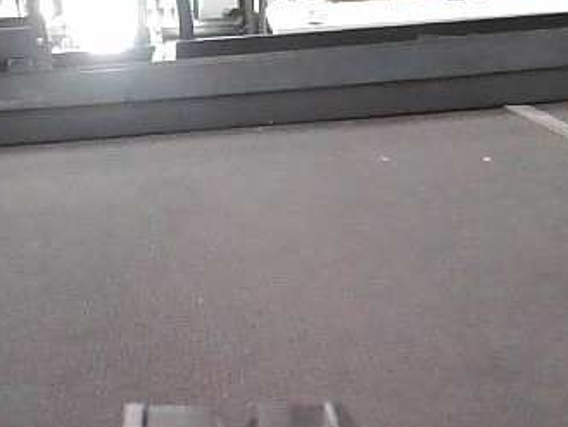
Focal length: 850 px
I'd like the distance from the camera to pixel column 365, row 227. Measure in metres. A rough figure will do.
0.66 m

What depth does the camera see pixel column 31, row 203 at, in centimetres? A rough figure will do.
75 cm

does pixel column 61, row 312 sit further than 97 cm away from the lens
No

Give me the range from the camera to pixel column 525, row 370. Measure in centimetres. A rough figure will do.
45 cm

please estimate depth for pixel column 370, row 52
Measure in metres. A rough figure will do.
0.97 m

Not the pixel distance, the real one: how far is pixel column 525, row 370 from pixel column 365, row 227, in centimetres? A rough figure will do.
23 cm

